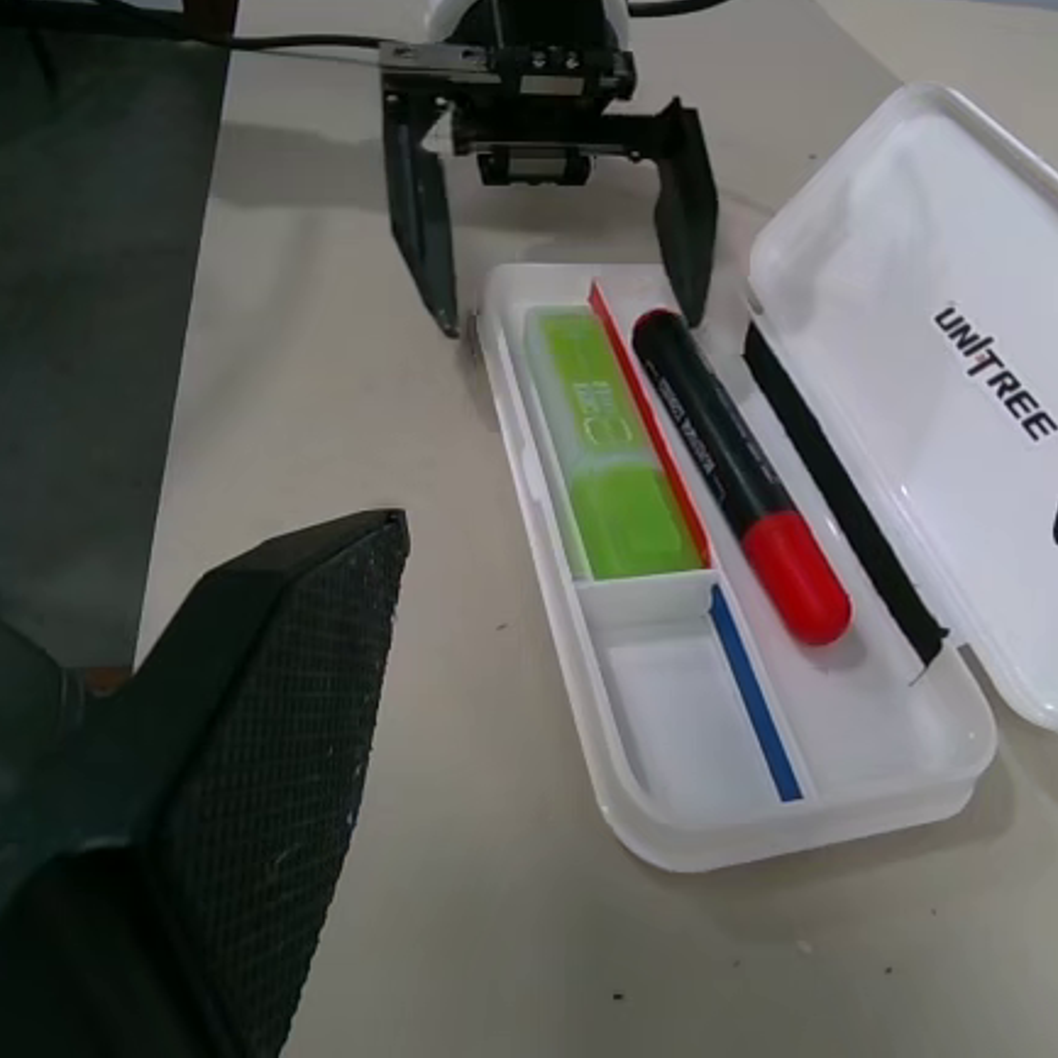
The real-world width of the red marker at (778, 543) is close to 1.7 centimeters.
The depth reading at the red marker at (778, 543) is 23.8 centimeters.
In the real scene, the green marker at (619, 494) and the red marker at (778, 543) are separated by 4.1 centimeters, point to point.
